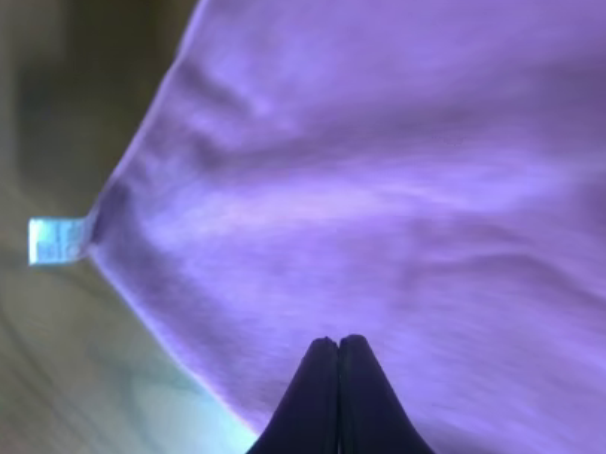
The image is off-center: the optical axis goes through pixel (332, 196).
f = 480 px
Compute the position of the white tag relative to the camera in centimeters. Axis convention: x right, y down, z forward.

(-14.4, 2.1, 25.4)

